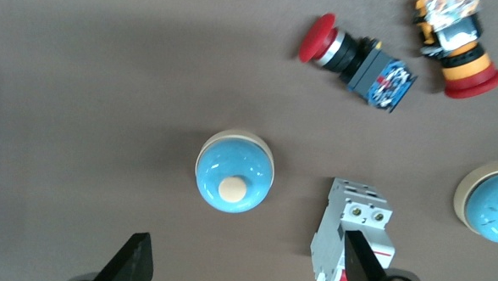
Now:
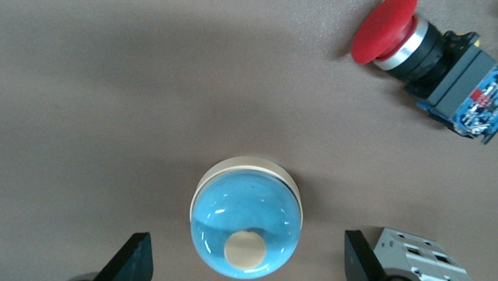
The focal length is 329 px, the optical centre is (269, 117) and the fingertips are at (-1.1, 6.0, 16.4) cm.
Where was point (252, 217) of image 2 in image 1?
[237, 168]
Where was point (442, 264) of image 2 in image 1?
[370, 197]
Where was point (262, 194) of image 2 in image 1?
[244, 154]
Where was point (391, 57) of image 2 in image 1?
[322, 57]
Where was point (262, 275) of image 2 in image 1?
[245, 208]
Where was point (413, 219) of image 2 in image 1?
[355, 170]
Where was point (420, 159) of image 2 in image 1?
[355, 126]
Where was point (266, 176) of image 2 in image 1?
[247, 142]
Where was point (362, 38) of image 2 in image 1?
[304, 44]
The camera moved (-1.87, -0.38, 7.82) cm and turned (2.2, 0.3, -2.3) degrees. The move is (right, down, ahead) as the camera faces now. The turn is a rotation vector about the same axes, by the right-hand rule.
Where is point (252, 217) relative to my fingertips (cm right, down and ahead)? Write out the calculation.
Same point in image 1: (237, 168)
Lens distortion: small
Without the rotation = (237, 168) rotated by (-2.2, -0.3, 2.3) degrees = (233, 180)
Parallax in y = 180 − 217 = -37 px
Pixels from centre = 180 − 117 = 63 px
Depth = (focal length × move down − pixels from centre × move ahead) ÷ parallax = (329 × (-0.38) − 63 × 7.82) ÷ (-37) = (-125.02 − 492.66) ÷ (-37) = -617.68 ÷ (-37) = 16.7 cm
Right of the camera = (x − centre x) × depth ÷ focal length = (252 − 269) × 16.7 ÷ 329 = -0.9 cm
Down from the camera = (y − centre y) × depth ÷ focal length = (217 − 117) × 16.7 ÷ 329 = 5.1 cm
From the fingertips = (right, down, depth) − fingertips = (-0.9, 5.1, 16.7) − (-1.1, 6.0, 16.4) = (0.2, -0.9, 0.3) cm
Between the fingers? yes
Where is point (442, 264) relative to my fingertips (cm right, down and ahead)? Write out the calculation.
Same point in image 1: (370, 197)
Lens distortion: small
Without the rotation = (370, 197) rotated by (-2.2, -0.3, 2.3) degrees = (366, 214)
Parallax in x = 366 − 442 = -76 px
Pixels from centre = 366 − 269 = 97 px
Depth = (focal length × move right − pixels from centre × move ahead) ÷ parallax = (329 × (-1.87) − 97 × 7.82) ÷ (-76) = (-615.23 − 758.54) ÷ (-76) = -1373.77 ÷ (-76) = 18.1 cm
Right of the camera = (x − centre x) × depth ÷ focal length = (442 − 269) × 18.1 ÷ 329 = 9.5 cm
Down from the camera = (y − centre y) × depth ÷ focal length = (264 − 117) × 18.1 ÷ 329 = 8.1 cm
From the fingertips = (right, down, depth) − fingertips = (9.5, 8.1, 18.1) − (-1.1, 6.0, 16.4) = (10.6, 2.1, 1.7) cm
Between the fingers? no
